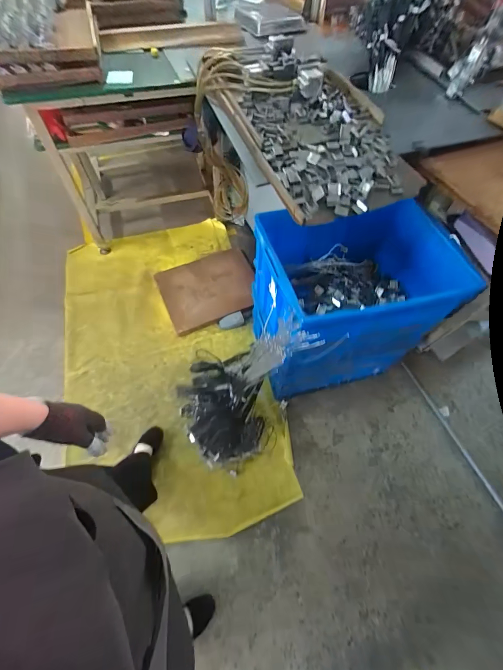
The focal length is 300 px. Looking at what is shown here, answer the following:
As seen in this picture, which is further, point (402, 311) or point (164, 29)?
point (164, 29)

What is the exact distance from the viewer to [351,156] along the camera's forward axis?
0.841m

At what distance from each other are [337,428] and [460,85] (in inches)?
53.71

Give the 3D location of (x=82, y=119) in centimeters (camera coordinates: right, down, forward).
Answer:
(-64.9, -82.7, 113.5)

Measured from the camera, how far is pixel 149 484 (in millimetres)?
1105

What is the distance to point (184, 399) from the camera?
4.209 feet

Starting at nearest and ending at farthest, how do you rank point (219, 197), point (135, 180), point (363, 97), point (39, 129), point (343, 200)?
point (343, 200) → point (363, 97) → point (39, 129) → point (219, 197) → point (135, 180)

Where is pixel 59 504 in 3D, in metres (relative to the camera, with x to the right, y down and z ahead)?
(-0.137, 0.122, 0.212)

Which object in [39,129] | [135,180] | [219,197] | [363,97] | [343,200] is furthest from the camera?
[135,180]

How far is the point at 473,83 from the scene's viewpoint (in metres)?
1.101

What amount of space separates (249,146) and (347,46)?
1.021 m

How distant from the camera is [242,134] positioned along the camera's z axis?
0.903m

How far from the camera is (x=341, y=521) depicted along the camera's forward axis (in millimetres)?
1081

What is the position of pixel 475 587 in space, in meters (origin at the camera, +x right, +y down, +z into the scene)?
(0.796, 0.898, 1.052)

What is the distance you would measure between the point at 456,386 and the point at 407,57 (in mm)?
1455

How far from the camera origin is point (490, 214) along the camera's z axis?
0.850 meters

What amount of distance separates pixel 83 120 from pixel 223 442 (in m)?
1.341

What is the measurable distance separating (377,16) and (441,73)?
1.236 feet

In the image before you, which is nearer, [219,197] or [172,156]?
[219,197]

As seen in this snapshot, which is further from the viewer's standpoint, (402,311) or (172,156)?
(172,156)

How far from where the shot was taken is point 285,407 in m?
1.270

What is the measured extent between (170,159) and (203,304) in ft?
4.449

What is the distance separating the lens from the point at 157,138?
4.242ft
